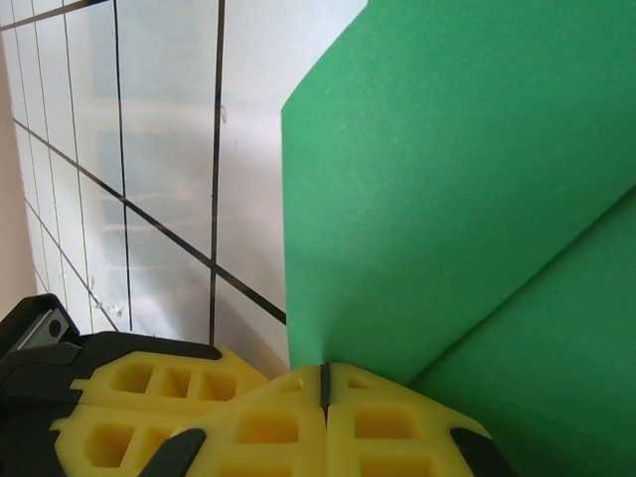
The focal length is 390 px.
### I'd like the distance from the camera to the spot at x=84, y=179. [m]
It's about 0.273m away.

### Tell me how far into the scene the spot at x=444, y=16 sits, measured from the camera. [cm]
That's 6.2cm.

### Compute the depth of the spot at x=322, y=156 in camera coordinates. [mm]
Looks like 83mm.

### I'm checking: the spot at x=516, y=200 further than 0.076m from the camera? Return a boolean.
False

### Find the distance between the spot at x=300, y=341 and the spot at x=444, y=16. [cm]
My estimate is 7.6cm.

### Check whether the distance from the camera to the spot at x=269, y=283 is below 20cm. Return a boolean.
True

